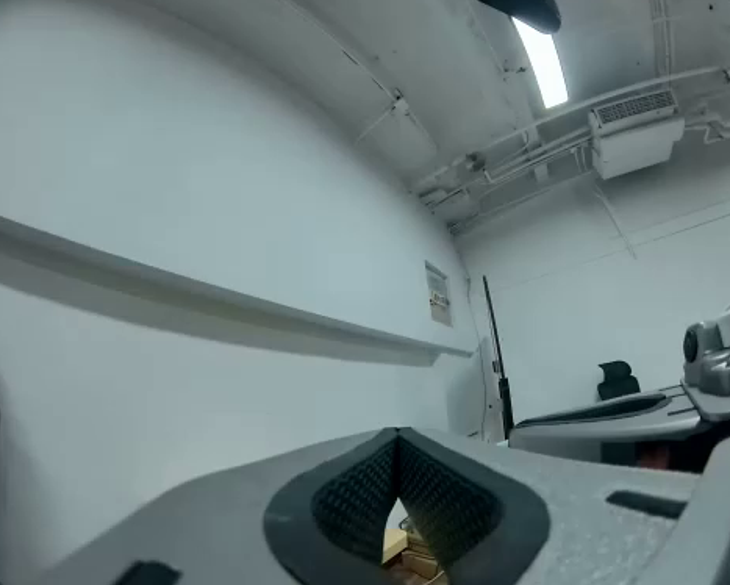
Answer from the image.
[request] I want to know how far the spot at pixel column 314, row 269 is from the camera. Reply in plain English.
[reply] Looking through the camera, the spot at pixel column 314, row 269 is about 1.13 metres away.
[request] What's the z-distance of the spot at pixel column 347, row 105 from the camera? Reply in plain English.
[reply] The spot at pixel column 347, row 105 has a depth from the camera of 1.64 metres.
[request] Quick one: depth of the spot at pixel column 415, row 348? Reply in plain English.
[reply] The camera's distance to the spot at pixel column 415, row 348 comes out to 1.82 metres.
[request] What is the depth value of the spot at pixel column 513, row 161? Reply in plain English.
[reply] Measured from the camera, the spot at pixel column 513, row 161 is 2.05 metres away.
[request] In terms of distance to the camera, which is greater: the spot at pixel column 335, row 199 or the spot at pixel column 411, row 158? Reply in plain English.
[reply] In terms of distance to the camera, between the spot at pixel column 335, row 199 and the spot at pixel column 411, row 158 the larger belongs to the spot at pixel column 411, row 158.
